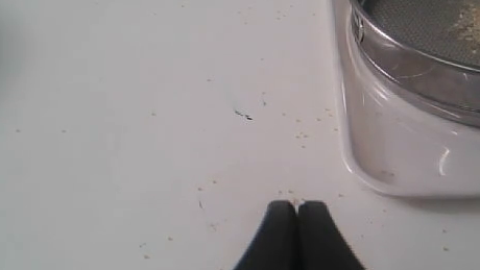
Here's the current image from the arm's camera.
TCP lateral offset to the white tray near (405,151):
Right 6.6 cm.
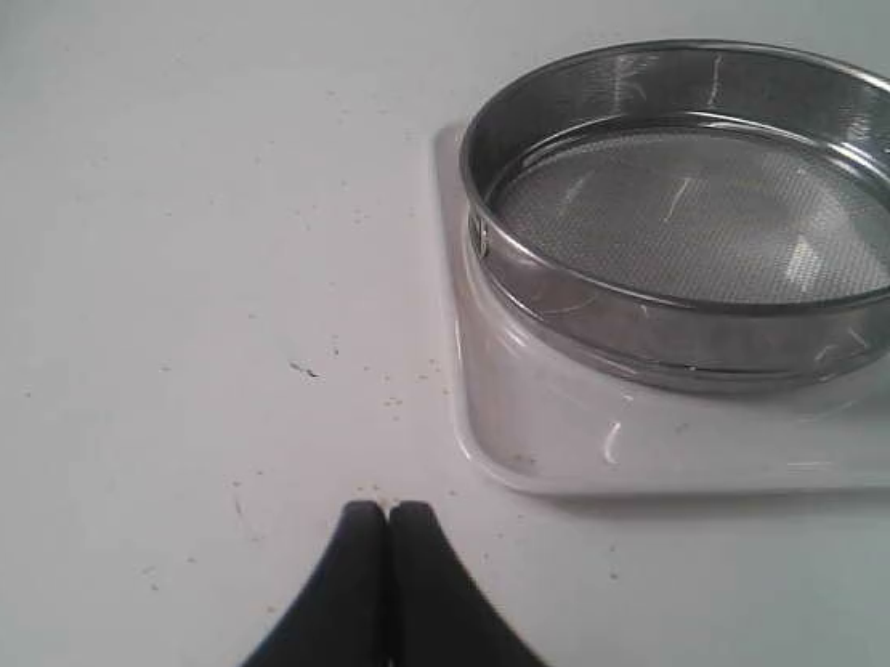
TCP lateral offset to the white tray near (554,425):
Right 6.6 cm.
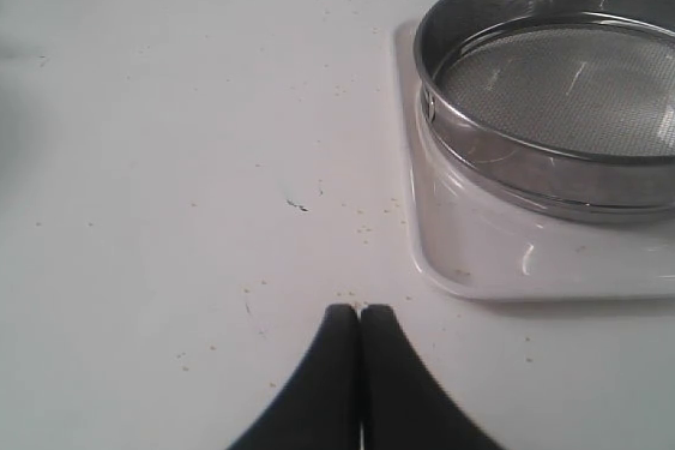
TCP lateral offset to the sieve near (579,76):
Right 15.0 cm.
